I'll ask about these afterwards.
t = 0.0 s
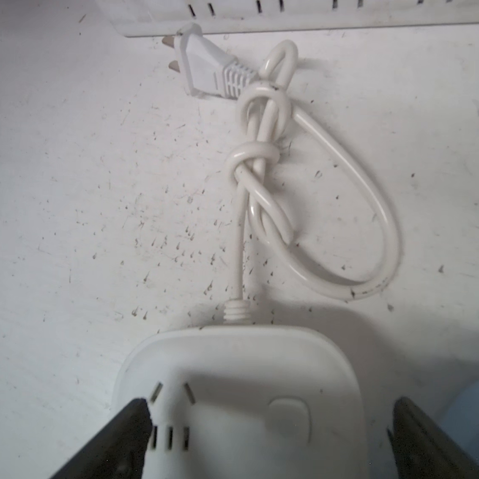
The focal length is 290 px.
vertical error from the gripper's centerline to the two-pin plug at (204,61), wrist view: 10.2 centimetres up
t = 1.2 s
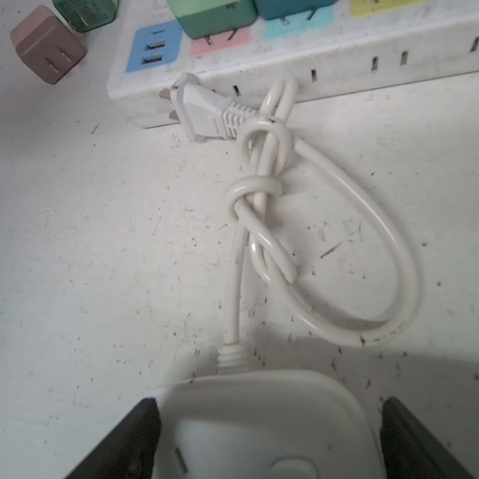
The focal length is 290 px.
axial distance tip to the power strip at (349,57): 9.7 centimetres
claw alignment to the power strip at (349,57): 3.9 centimetres to the right; 10.3 centimetres up
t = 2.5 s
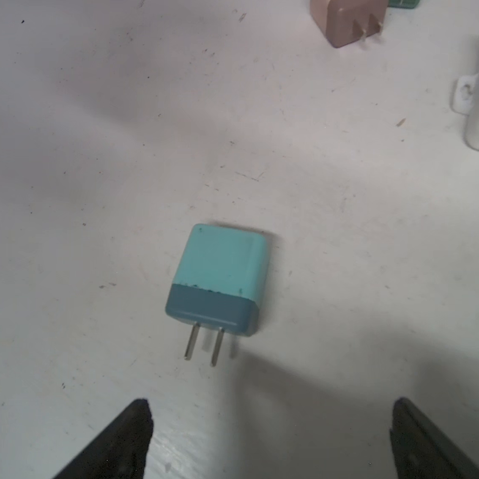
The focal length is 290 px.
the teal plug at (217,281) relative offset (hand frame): 2.3 centimetres to the left; 1.5 centimetres up; 5.1 centimetres forward
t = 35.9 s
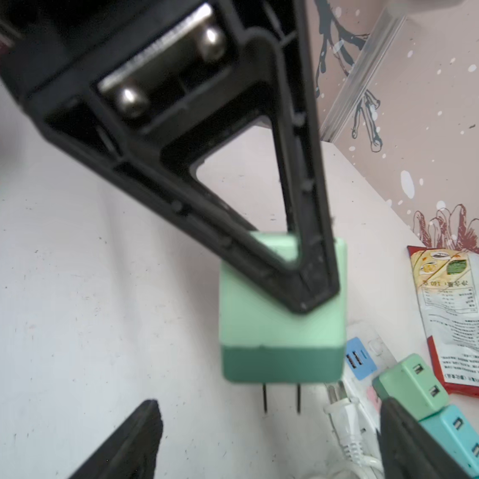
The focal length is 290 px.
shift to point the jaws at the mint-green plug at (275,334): 0.2 centimetres to the right; 2.8 centimetres up
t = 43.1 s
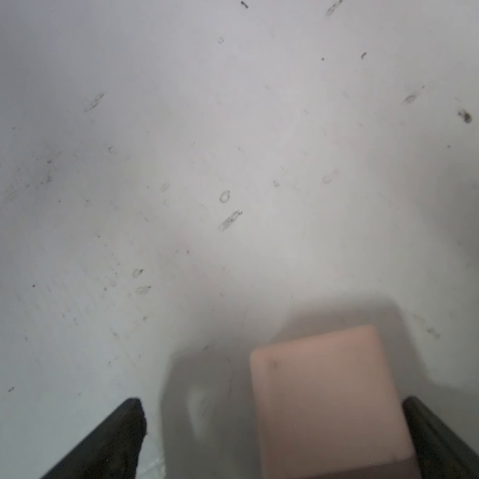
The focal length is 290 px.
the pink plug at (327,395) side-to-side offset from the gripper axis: 1.7 centimetres to the right
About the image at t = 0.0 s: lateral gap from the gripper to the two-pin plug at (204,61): 3.1 centimetres to the left
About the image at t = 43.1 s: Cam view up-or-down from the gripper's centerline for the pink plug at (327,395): up
